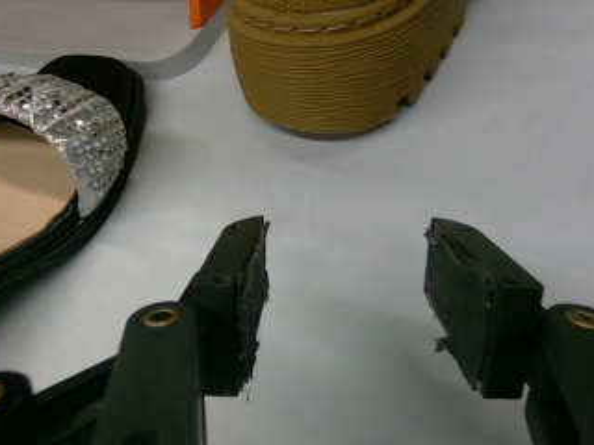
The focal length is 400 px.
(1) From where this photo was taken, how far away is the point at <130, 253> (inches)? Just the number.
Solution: 6.4
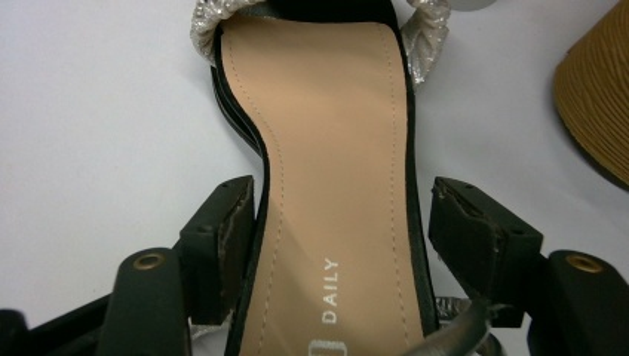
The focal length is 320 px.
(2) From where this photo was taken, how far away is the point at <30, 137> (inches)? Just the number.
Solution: 5.8
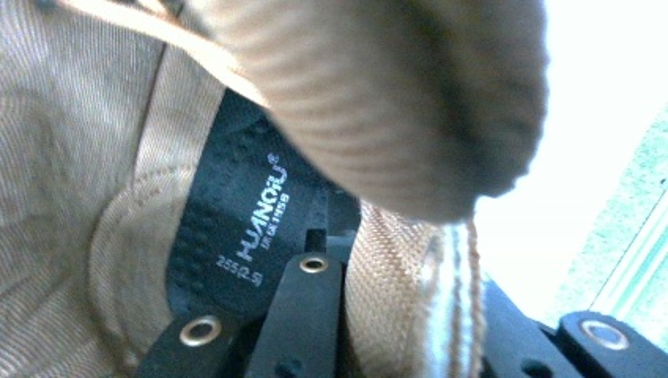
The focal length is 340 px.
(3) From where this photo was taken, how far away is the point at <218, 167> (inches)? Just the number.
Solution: 4.9
